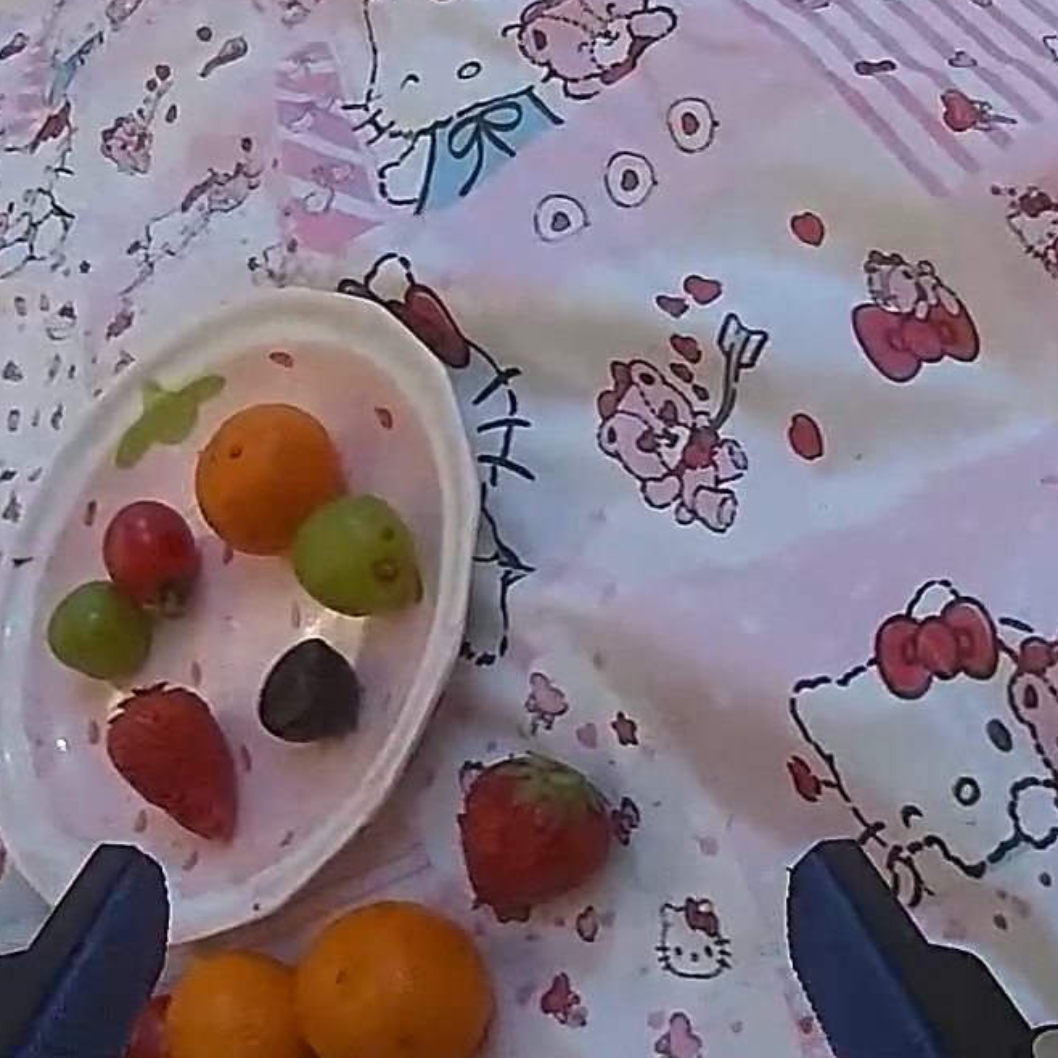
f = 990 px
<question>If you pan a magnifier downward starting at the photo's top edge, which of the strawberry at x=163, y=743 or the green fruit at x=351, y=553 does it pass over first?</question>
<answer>the green fruit</answer>
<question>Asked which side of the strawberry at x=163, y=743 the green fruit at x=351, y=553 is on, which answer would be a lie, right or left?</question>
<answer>left</answer>
